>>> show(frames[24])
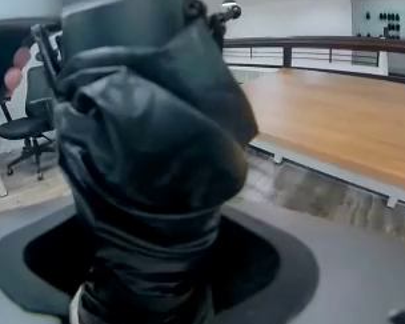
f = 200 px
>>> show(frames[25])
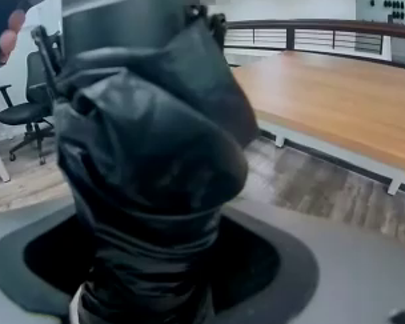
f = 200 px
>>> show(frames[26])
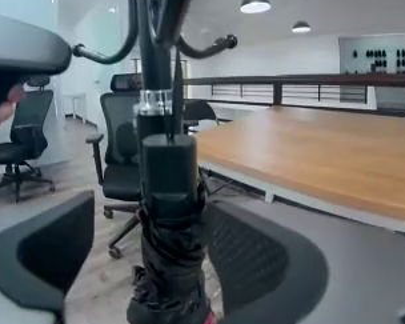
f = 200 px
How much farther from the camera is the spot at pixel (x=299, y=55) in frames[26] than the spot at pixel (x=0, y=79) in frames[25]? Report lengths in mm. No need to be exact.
3497
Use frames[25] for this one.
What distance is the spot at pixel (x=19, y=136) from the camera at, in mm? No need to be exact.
1904
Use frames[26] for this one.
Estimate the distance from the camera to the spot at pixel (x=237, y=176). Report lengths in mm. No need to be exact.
665
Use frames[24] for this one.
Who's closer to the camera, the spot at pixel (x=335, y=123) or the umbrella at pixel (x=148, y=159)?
umbrella at pixel (x=148, y=159)
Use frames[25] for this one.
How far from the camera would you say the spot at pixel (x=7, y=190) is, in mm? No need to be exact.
1278
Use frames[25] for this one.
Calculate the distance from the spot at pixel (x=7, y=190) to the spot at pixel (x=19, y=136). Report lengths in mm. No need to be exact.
1071
